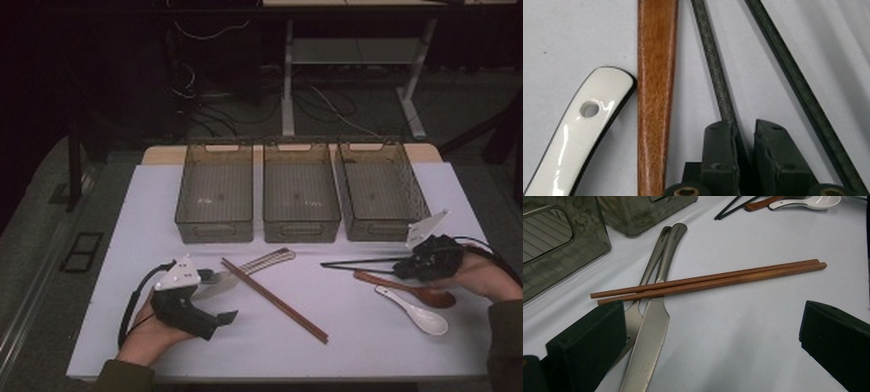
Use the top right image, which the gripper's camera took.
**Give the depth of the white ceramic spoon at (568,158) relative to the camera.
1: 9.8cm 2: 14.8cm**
1: 9.8cm

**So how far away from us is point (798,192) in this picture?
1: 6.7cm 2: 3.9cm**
1: 6.7cm

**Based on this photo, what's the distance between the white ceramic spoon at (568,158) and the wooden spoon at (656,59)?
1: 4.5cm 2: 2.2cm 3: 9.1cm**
1: 4.5cm

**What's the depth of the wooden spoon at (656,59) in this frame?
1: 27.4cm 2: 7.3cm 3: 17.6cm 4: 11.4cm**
4: 11.4cm

